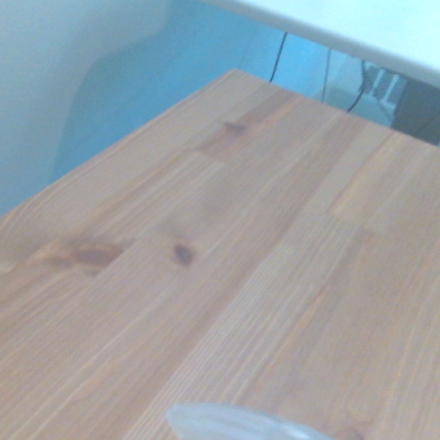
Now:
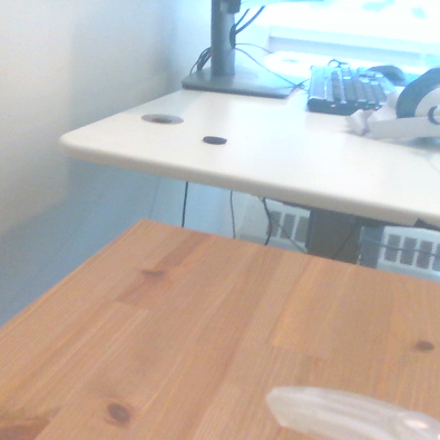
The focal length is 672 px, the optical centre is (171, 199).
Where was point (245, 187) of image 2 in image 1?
[345, 47]
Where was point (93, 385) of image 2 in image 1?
[164, 225]
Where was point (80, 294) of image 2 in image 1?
[164, 139]
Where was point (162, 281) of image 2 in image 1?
[241, 137]
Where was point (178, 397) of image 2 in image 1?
[237, 247]
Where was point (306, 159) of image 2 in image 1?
[417, 23]
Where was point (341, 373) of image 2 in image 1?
[390, 250]
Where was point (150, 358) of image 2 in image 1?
[218, 209]
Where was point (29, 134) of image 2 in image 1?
out of view
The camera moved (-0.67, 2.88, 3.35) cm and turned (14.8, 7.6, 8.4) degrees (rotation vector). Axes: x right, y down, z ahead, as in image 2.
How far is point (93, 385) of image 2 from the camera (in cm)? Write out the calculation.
Match in image 1: (164, 225)
Lens distortion: small
Corrected for the turn = (164, 225) rotated by (-14.8, -7.6, -8.4) degrees = (89, 413)
Shift in y = 413 - 385 = 28 px
Pixels from centre = 413 - 199 = 214 px
Depth = (focal length * move down - pixels from centre * move ahead) / shift = (672 * 2.88 - 214 * 3.35) / 28 = (1935.36 - 716.9) / 28 = 1218.46 / 28 = 43.5 cm
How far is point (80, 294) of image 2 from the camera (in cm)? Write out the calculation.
Match in image 1: (164, 139)
Lens distortion: small
Corrected for the turn = (164, 139) rotated by (-14.8, -7.6, -8.4) degrees = (77, 322)
Shift in y = 322 - 294 = 28 px
Pixels from centre = 322 - 199 = 123 px
Depth = (focal length * move down - pixels from centre * move ahead) / shift = (672 * 2.88 - 123 * 3.35) / 28 = (1935.36 - 412.05) / 28 = 1523.31 / 28 = 54.4 cm
